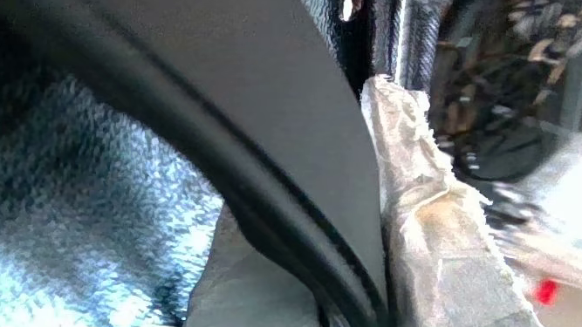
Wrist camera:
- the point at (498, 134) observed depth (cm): 84.8
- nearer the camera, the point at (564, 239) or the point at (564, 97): point at (564, 239)
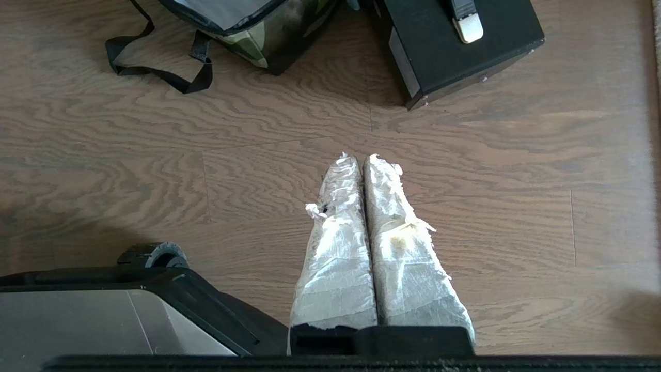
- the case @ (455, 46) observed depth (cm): 41.8
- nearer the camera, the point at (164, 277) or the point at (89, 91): point at (164, 277)
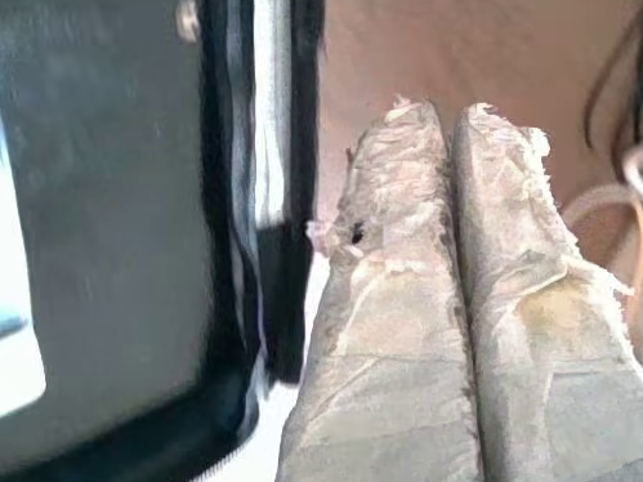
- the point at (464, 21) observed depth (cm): 50.1
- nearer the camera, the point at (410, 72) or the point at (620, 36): point at (410, 72)
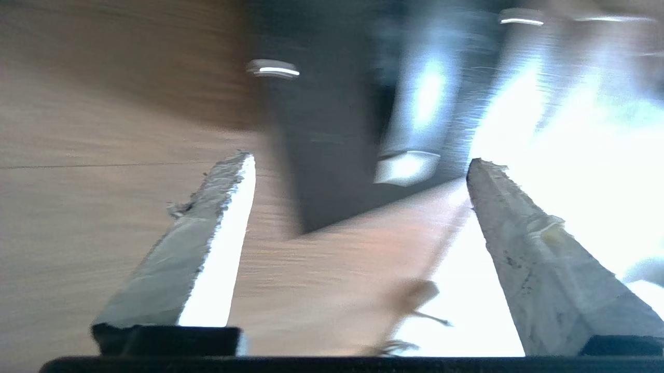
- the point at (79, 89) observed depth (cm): 26.4
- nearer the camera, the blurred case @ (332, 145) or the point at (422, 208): blurred case @ (332, 145)
